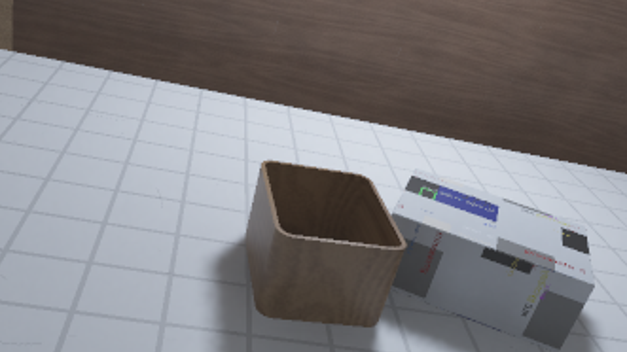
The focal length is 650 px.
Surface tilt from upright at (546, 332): 0 degrees
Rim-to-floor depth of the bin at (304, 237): 6 centimetres
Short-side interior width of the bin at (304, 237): 9 centimetres
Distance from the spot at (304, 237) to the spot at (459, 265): 14 centimetres
